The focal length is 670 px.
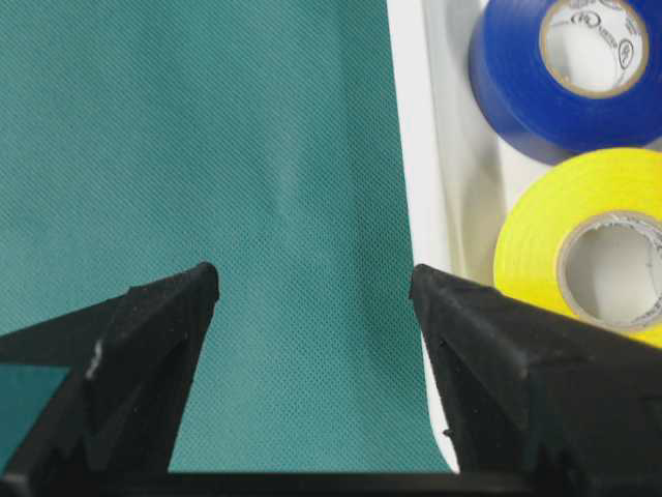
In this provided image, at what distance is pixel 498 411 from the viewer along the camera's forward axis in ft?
0.396

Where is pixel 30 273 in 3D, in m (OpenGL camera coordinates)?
(-0.099, -0.005, -0.223)

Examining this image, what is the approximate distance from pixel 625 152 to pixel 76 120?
0.179 meters

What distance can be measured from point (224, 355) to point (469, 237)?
0.092 meters

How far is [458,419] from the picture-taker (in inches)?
4.84

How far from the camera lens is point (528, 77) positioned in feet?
0.720

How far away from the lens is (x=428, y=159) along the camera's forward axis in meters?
0.192

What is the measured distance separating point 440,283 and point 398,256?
3.83 inches

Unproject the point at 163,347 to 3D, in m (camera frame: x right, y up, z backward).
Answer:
(-0.029, -0.016, -0.118)

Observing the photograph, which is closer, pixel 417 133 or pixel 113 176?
pixel 417 133

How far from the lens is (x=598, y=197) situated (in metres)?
0.205

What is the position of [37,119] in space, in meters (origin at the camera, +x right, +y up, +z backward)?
(-0.099, 0.048, -0.230)

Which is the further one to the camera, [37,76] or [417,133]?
[37,76]

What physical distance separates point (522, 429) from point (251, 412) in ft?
0.469

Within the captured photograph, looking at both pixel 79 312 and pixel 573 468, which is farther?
pixel 79 312

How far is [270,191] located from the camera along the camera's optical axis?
9.11 inches

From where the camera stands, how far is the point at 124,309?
11.5 centimetres

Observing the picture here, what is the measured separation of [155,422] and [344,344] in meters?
0.111

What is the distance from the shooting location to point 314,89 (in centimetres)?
23.6

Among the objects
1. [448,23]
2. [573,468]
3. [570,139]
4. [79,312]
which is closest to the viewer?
[573,468]

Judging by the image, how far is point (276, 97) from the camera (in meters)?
0.235

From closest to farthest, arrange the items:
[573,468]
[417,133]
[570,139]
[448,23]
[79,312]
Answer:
[573,468] → [79,312] → [417,133] → [570,139] → [448,23]

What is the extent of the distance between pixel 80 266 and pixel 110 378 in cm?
14.0
